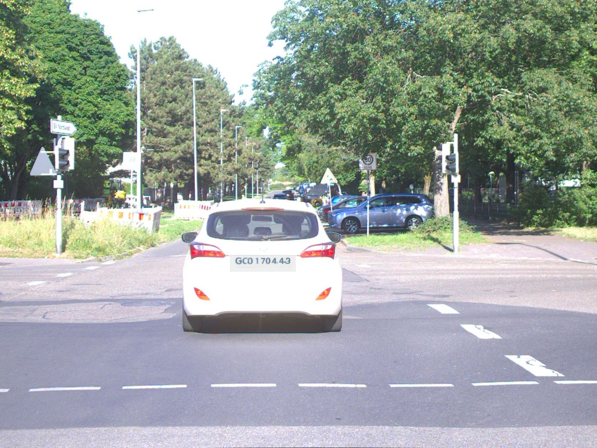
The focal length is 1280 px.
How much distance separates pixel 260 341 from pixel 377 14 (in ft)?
88.5

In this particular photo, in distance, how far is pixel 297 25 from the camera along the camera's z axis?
4012cm

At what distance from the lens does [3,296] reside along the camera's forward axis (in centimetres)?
2011

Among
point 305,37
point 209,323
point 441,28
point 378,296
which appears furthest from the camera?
point 305,37

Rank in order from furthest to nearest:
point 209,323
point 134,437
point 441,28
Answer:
point 441,28 → point 209,323 → point 134,437

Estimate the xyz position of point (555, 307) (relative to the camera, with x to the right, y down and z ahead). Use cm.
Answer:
(360, 116, 1786)

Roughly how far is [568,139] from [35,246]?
53.4 feet

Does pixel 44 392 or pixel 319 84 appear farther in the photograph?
pixel 319 84

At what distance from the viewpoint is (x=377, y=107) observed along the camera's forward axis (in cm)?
3904

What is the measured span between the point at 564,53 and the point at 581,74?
8.75ft

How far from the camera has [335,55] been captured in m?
40.7

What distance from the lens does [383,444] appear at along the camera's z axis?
26.0 feet

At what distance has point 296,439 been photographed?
318 inches

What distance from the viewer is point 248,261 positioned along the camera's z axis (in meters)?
13.3

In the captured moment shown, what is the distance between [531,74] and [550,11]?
4.19m

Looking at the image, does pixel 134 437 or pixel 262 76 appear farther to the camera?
pixel 262 76

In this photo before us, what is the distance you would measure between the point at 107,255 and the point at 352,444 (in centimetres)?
2615

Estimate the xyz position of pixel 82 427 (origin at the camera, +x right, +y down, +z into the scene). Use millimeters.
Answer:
(-1457, 1364, 8636)

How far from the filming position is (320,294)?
13223mm

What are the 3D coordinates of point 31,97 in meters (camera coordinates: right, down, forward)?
(-14.25, -6.71, 68.45)

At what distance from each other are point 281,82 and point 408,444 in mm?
35718

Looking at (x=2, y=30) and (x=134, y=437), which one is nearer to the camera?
(x=134, y=437)

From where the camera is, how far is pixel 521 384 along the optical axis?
34.7ft
